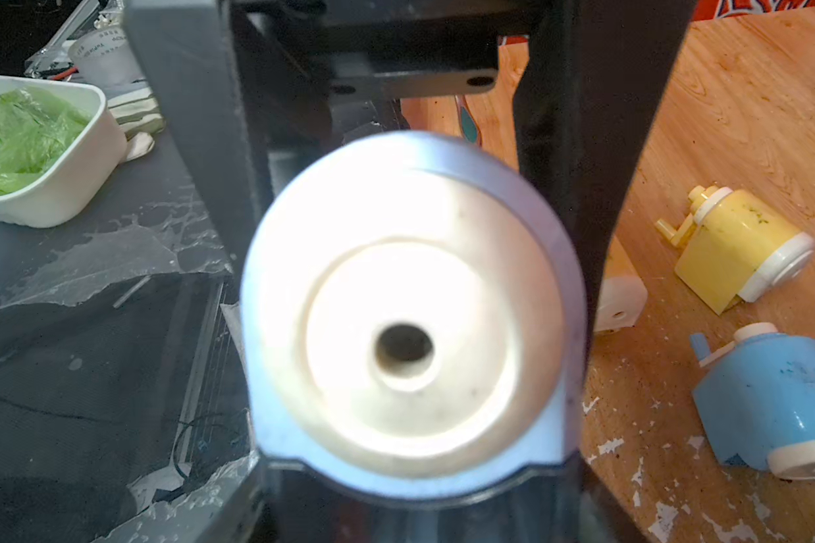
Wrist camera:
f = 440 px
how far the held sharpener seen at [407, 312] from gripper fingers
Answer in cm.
around 5.3cm
